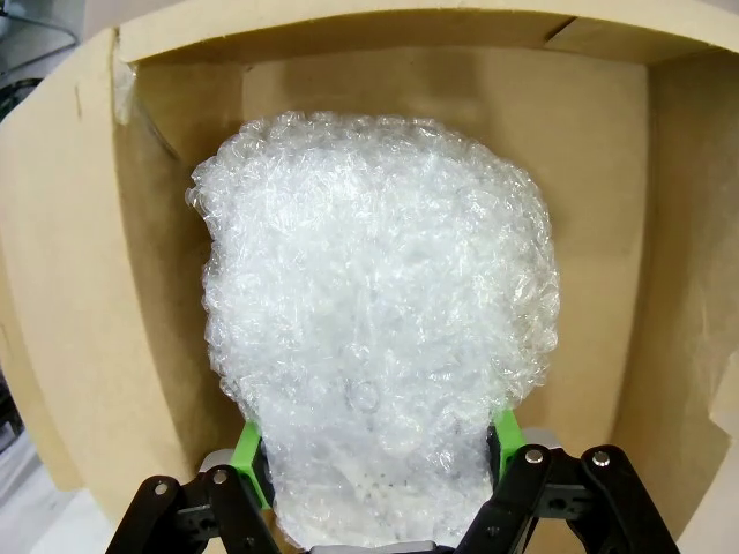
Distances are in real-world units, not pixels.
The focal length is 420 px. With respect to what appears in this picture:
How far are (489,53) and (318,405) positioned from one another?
14.3 centimetres

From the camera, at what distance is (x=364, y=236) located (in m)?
0.09

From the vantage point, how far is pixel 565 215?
6.47 inches

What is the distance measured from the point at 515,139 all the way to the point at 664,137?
0.07 meters

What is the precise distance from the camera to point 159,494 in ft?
0.29

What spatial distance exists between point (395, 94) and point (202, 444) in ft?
0.49

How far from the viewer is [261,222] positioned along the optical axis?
0.10m

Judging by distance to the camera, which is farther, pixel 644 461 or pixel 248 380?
pixel 644 461

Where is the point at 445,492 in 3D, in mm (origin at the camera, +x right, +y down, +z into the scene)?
(22, 66, 120)

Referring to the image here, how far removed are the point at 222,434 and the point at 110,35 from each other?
13.6cm

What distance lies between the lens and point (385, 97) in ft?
0.51

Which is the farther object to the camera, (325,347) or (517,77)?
(517,77)

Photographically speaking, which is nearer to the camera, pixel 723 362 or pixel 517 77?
pixel 723 362

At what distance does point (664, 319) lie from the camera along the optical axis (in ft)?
0.49

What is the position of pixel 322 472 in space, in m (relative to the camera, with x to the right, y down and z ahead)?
(-0.015, 0.056, 0.116)

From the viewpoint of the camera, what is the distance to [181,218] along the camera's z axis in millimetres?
123

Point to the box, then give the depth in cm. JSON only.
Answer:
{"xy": [647, 231], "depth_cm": 15.9}

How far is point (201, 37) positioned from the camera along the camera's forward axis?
0.08m
